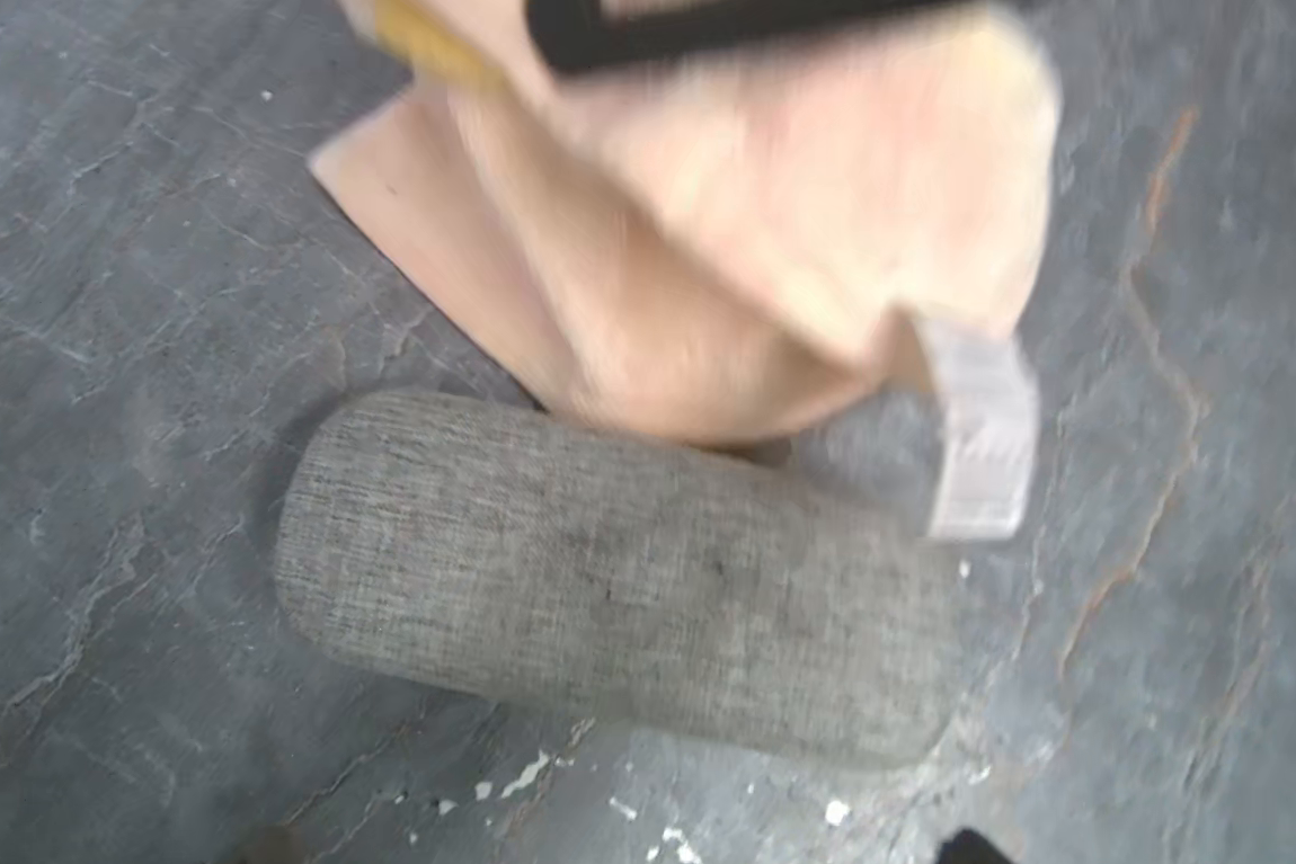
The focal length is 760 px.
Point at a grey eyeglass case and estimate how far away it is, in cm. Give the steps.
Position in the image: (610, 572)
Opposite edges: (280, 505), (961, 652)
Apparent size = sqrt((961 - 280)^2 + (652 - 505)^2) = 697 px
Actual size ≈ 16.0 cm
Distance = focal length * actual size / apparent size = 760 * 16.0 / 697 = 17.4 cm
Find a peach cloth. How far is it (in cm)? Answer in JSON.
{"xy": [717, 212], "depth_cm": 13.5}
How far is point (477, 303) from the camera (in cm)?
21.1
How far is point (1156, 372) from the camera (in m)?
0.235
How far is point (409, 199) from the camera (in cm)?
21.2
